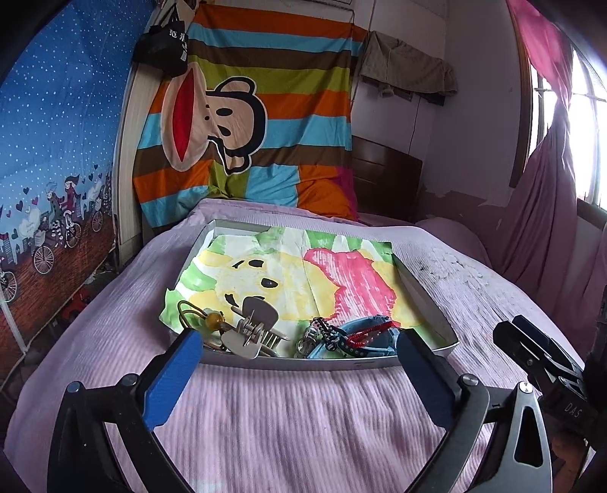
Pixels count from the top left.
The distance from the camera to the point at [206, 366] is 18.0 centimetres.
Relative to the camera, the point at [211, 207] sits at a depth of 97.4 centimetres.
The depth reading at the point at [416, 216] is 167.4 centimetres.
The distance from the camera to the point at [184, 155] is 100.2 centimetres.
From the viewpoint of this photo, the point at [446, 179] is 133.8 centimetres away.
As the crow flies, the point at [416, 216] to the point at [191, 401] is 189.8 centimetres.
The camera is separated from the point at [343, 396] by 18.8 centimetres.
